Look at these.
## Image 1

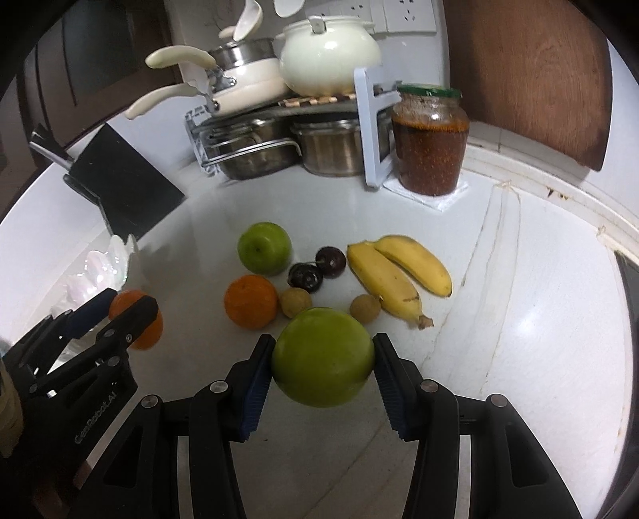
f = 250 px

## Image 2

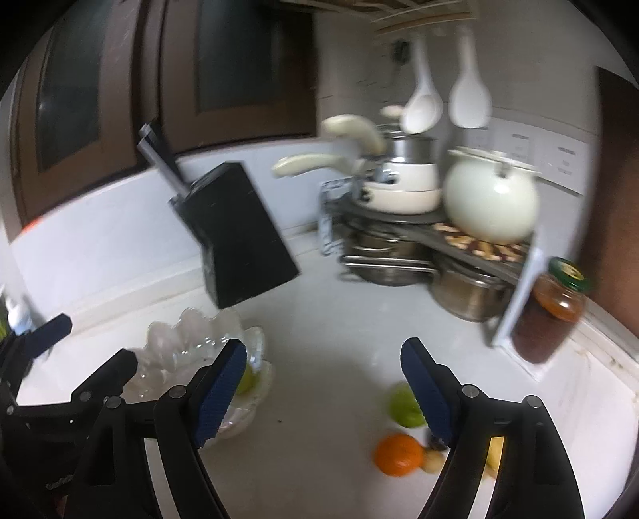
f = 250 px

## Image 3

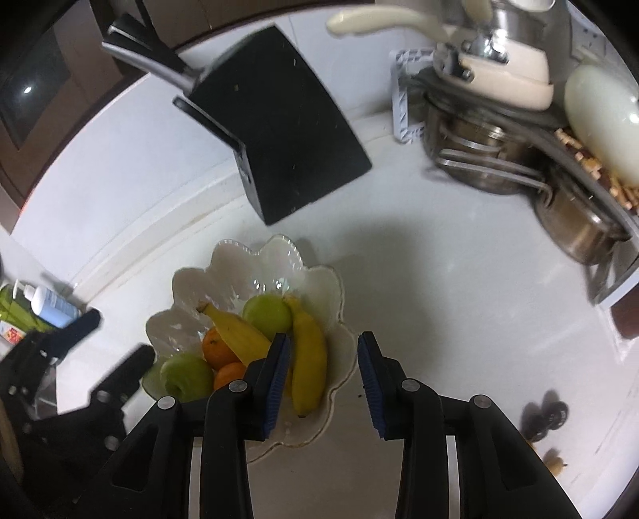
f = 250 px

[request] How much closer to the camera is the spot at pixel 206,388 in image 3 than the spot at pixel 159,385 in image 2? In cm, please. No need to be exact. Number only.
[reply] 7
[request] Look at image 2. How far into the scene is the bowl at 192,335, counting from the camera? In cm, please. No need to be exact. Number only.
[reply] 29
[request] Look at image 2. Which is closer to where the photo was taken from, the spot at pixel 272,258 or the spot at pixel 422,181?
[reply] spot at pixel 422,181
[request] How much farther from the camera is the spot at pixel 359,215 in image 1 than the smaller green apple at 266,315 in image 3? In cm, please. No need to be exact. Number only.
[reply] 10
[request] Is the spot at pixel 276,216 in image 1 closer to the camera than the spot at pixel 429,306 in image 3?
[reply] No.
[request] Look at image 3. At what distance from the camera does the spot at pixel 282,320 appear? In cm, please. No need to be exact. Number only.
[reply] 19
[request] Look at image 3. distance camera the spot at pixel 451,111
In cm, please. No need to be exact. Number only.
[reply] 22
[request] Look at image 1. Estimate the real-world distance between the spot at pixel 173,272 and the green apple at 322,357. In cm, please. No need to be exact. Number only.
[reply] 27
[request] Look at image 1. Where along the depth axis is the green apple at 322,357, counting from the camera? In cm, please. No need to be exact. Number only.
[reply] 9
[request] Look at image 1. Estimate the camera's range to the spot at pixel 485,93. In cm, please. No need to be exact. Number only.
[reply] 22
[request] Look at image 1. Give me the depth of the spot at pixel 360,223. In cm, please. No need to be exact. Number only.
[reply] 28
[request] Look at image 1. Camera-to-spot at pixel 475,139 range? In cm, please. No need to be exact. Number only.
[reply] 31
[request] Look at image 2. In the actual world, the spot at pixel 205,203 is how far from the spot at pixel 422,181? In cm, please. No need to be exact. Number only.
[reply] 33
